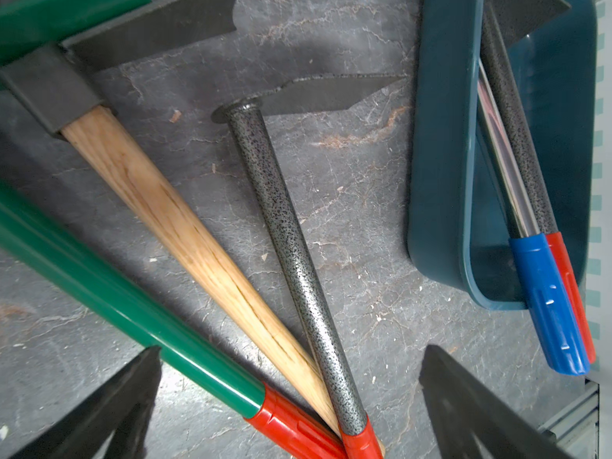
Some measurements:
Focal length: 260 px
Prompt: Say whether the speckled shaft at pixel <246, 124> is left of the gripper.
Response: yes

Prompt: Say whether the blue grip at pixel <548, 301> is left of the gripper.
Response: no

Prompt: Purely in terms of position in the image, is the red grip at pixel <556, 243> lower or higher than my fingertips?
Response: higher

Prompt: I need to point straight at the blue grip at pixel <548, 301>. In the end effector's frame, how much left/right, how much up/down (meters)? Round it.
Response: right: 0.22 m, down: 0.07 m

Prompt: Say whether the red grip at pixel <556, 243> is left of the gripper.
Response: no

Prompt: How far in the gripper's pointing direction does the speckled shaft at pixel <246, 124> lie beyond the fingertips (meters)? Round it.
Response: 0.10 m

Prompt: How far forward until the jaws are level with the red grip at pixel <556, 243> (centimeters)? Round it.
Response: 14 cm

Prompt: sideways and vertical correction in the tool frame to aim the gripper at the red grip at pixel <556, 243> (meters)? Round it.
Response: right: 0.25 m, down: 0.04 m

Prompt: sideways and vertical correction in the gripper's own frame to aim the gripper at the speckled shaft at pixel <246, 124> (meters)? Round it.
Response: left: 0.03 m, up: 0.06 m

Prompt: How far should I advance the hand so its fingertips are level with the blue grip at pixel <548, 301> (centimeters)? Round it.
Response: 11 cm

